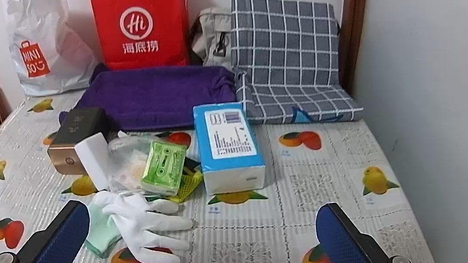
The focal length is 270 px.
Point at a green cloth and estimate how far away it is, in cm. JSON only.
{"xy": [104, 234], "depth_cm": 33.8}
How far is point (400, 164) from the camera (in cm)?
52.1
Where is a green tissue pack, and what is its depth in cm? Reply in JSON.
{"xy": [162, 175], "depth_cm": 35.7}
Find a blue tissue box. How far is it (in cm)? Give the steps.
Position in the image: (232, 161)
Endpoints: (199, 152), (256, 142)
Size in the image = sqrt((256 - 199)**2 + (152 - 142)**2) = 58 px
Physical size ~ 8.7 cm
Distance = focal length * physical size / size in the image = 270 * 8.7 / 58 = 40.5 cm
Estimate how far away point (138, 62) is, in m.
0.679
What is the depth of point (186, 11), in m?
0.671
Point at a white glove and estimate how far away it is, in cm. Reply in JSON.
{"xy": [131, 214], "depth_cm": 32.0}
